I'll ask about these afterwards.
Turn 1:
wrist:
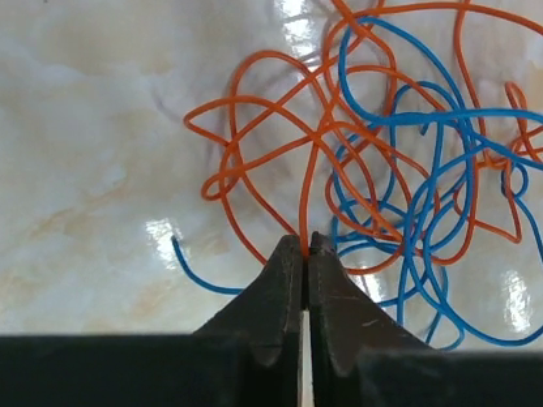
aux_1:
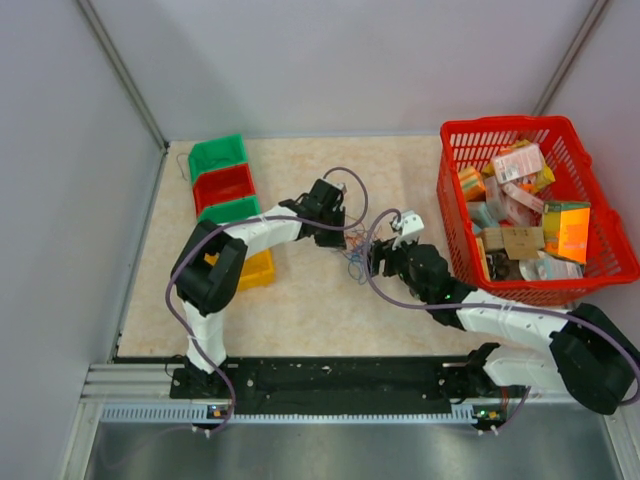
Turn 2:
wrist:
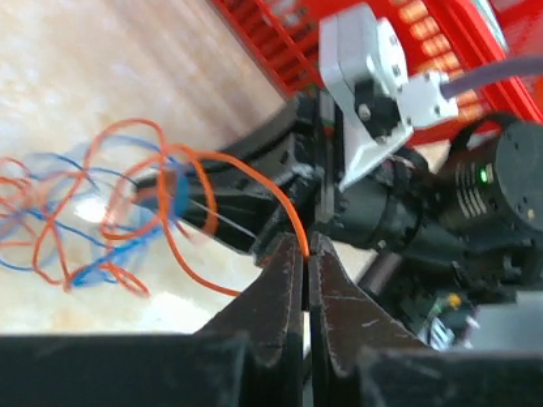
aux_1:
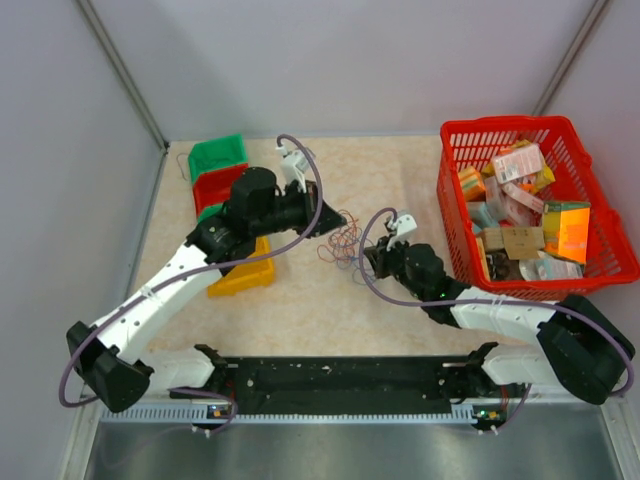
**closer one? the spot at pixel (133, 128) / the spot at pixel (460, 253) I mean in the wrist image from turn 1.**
spot at pixel (133, 128)

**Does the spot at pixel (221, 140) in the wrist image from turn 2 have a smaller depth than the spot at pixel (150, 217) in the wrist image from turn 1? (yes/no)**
No.

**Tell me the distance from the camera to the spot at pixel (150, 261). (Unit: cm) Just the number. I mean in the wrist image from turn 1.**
16.9

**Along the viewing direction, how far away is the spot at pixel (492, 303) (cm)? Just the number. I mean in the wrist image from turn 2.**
50.2

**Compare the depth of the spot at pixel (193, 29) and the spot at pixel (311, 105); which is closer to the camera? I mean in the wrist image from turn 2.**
spot at pixel (311, 105)

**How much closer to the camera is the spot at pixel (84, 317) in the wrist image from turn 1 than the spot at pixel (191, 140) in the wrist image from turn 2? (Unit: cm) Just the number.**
30.4

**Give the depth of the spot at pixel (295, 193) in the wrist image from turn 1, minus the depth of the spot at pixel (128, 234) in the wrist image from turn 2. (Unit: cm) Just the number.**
-23.9

